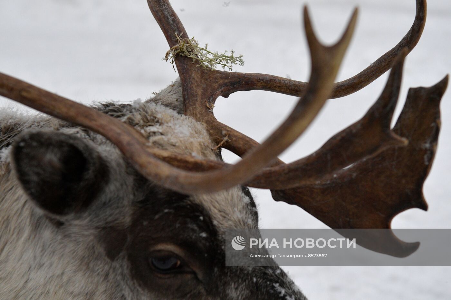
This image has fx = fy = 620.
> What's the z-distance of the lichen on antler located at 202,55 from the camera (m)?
around 0.699 m
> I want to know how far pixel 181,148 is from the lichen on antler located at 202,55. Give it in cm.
around 17.3 cm
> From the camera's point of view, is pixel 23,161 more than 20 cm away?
yes
